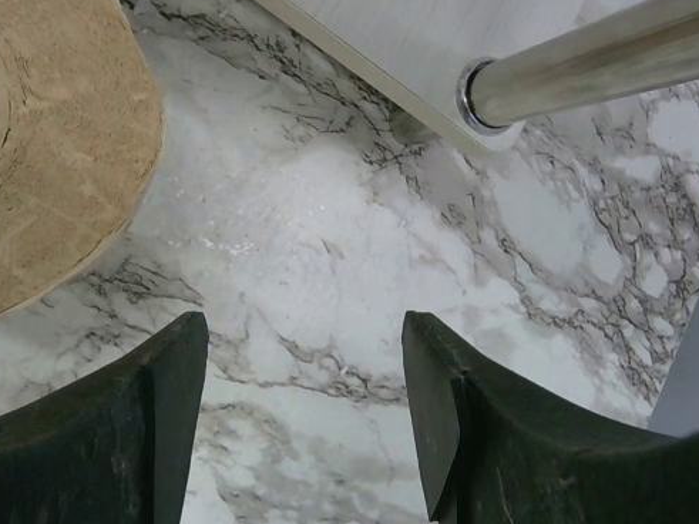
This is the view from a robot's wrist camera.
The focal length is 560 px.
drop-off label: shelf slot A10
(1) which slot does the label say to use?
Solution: The label says slot A10.
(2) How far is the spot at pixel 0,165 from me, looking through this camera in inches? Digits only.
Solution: 5.0
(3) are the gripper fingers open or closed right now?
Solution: They're open, with a clear gap between them.
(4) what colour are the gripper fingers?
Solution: Black or very dark grey
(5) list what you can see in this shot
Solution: gripper fingers, marbled surface, round tan object, metal tube, pale flat panel
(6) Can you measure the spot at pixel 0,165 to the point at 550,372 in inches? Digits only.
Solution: 11.8
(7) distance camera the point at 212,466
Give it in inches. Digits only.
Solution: 10.2
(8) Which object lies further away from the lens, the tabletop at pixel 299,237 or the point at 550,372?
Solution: point at 550,372
